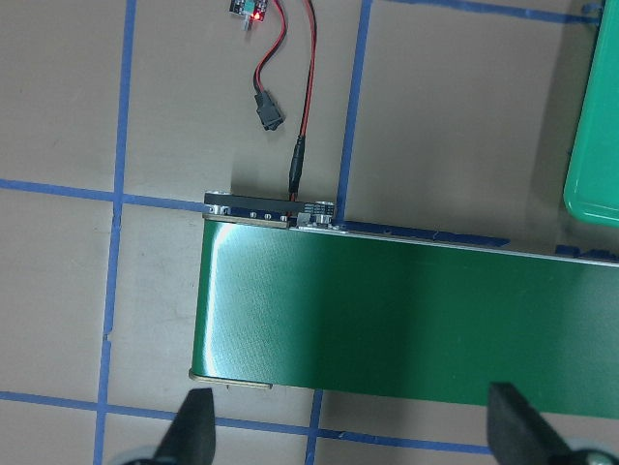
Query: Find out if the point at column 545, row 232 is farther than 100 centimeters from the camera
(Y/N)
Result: N
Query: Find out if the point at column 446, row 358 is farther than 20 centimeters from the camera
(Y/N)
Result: Y
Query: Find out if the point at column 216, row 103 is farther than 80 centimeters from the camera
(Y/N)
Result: N
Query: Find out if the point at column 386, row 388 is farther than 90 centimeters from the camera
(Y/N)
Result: N
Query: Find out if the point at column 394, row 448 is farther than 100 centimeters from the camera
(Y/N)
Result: N
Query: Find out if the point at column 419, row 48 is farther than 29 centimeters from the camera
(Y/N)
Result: Y
